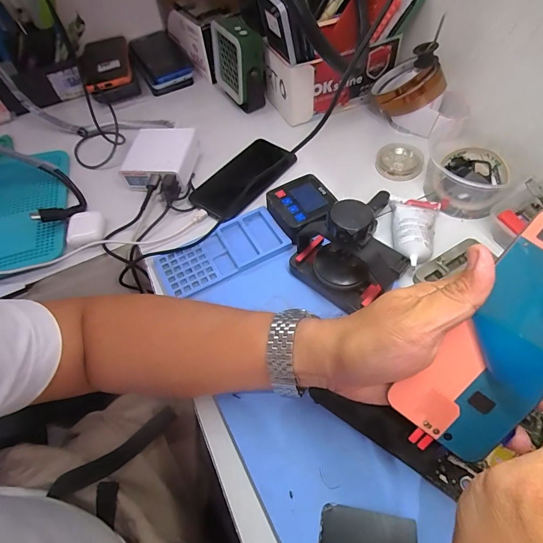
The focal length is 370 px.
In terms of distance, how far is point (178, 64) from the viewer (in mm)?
658

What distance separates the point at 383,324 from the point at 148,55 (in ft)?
2.36

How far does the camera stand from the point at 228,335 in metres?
0.29

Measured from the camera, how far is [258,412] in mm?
332

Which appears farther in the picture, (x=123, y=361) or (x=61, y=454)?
(x=61, y=454)

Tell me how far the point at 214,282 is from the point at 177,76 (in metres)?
0.46

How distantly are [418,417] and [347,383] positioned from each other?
0.166ft

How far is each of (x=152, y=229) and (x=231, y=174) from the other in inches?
5.69

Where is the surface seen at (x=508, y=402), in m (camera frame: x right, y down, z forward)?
(0.147, 0.081, 0.228)

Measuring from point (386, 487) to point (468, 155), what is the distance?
406 mm

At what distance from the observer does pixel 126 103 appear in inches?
25.85

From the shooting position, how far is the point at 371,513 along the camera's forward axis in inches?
11.13

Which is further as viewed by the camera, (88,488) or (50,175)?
(50,175)

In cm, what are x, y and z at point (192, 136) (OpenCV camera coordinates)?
(-11.1, -18.9, 51.7)

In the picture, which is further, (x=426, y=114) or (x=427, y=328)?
(x=426, y=114)

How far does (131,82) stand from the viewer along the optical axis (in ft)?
2.08

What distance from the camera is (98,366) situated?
1.051 feet

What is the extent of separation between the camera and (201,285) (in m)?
0.41

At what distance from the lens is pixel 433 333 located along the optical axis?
0.21 m

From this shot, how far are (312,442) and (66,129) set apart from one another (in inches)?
24.37

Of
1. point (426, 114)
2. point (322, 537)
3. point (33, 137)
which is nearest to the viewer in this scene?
point (322, 537)

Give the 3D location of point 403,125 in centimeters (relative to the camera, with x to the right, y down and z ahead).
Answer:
(19.6, -21.7, 54.7)

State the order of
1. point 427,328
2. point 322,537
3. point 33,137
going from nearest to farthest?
point 427,328
point 322,537
point 33,137
